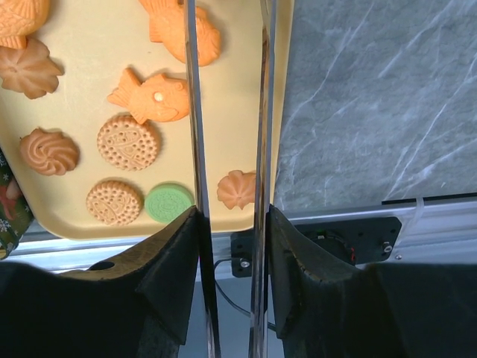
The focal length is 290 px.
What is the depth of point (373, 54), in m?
0.234
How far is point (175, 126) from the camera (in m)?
0.244
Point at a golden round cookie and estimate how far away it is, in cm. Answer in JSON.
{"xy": [128, 143], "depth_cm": 23.7}
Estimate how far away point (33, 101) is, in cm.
21.9
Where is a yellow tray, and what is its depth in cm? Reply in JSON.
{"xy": [95, 37], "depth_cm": 20.0}
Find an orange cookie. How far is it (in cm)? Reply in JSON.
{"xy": [52, 154], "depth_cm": 23.2}
